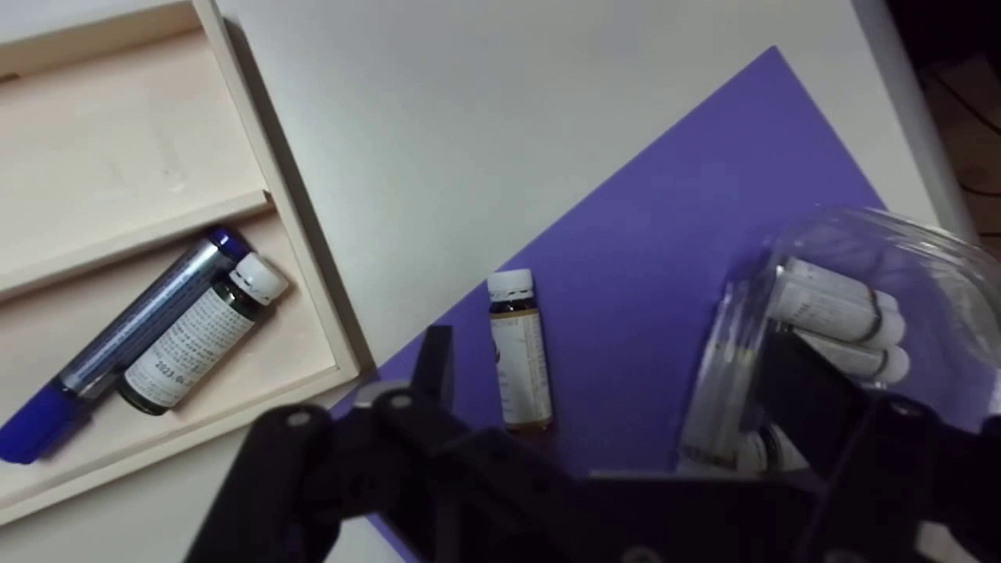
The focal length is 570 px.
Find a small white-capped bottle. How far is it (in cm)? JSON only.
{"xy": [520, 360], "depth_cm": 27.1}
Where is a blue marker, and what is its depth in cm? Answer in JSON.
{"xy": [126, 320], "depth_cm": 24.0}
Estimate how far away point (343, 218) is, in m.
0.275
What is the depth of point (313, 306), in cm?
26.6
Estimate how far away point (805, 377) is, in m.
0.138
